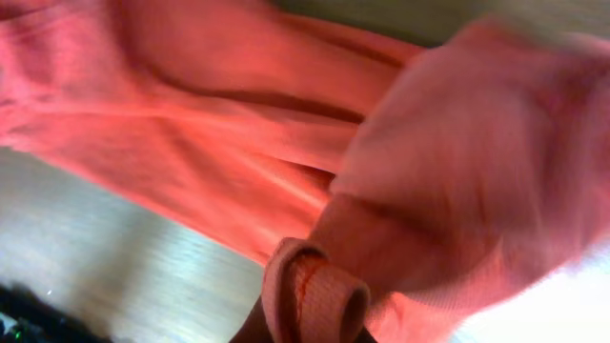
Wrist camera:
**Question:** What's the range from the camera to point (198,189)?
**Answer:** ~9.8 inches

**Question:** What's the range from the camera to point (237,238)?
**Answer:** ~9.9 inches

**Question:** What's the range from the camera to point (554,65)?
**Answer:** ~6.0 inches

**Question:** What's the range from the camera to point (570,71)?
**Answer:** ~5.9 inches

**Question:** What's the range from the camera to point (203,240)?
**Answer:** ~11.0 inches

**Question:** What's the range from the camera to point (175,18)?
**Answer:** ~8.6 inches

